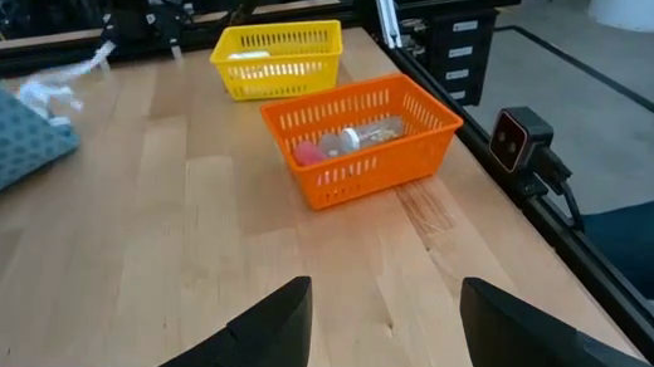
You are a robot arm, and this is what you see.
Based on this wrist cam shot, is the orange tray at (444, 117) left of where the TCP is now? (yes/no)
No.
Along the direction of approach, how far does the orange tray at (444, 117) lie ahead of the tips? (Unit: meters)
0.283
